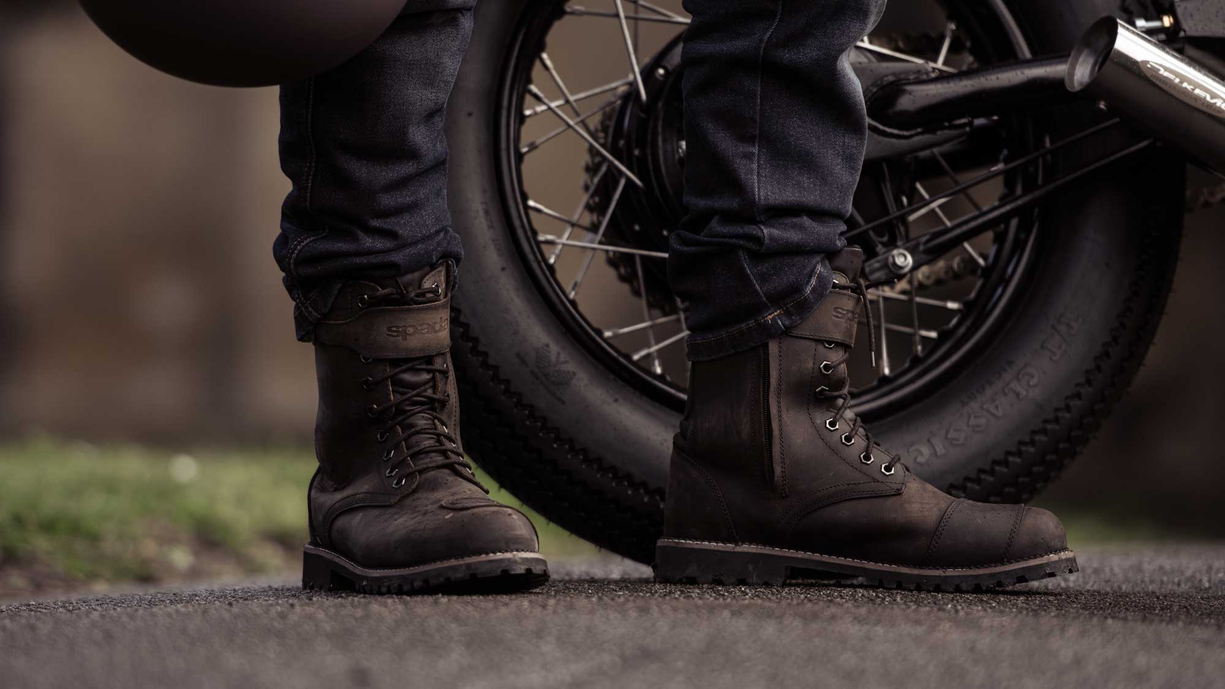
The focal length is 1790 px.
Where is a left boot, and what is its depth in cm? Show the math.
Pixel: (403, 455)
Endpoints: (364, 281), (430, 590)
Apparent size = sqrt((430 - 364)^2 + (590 - 281)^2) = 316 px
Real size ≈ 23.3 cm
Depth = focal length * real size / apparent size = 1790 * 23.3 / 316 = 132.0 cm
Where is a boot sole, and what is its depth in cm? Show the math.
Pixel: (838, 568)
Endpoints: (658, 560), (1073, 571)
Apparent size = sqrt((1073 - 658)^2 + (571 - 560)^2) = 415 px
Real size ≈ 30.7 cm
Depth = focal length * real size / apparent size = 1790 * 30.7 / 415 = 132.4 cm
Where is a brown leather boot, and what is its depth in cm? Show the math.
Pixel: (824, 481)
Endpoints: (685, 414), (1067, 572)
Apparent size = sqrt((1067 - 685)^2 + (572 - 414)^2) = 413 px
Real size ≈ 30.5 cm
Depth = focal length * real size / apparent size = 1790 * 30.5 / 413 = 132.2 cm
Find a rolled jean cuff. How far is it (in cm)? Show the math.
Pixel: (765, 321)
Endpoints: (691, 361), (833, 281)
Apparent size = sqrt((833 - 691)^2 + (361 - 281)^2) = 163 px
Real size ≈ 11.9 cm
Depth = focal length * real size / apparent size = 1790 * 11.9 / 163 = 130.7 cm
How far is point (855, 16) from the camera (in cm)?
131.4
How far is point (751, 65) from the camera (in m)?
1.310
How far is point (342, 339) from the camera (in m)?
1.324
